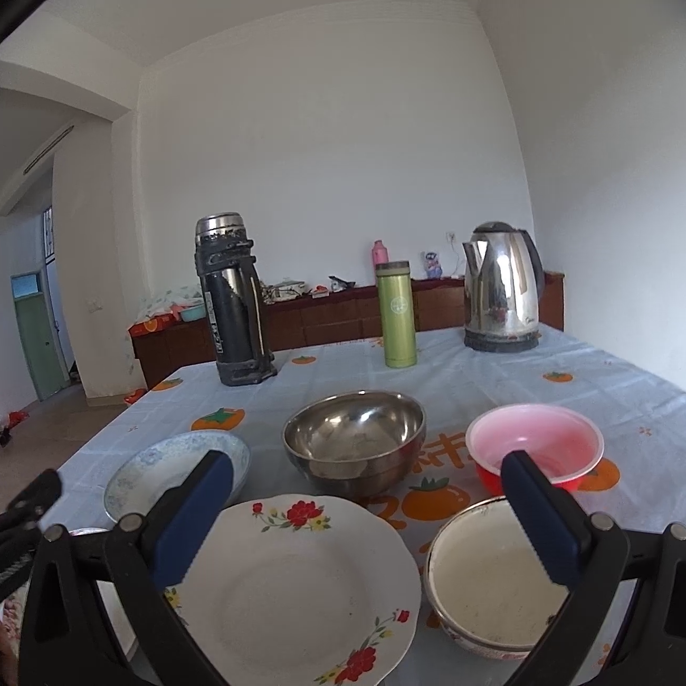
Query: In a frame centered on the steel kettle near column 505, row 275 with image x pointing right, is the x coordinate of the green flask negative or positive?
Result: Negative
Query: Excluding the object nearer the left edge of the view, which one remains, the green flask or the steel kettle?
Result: The steel kettle
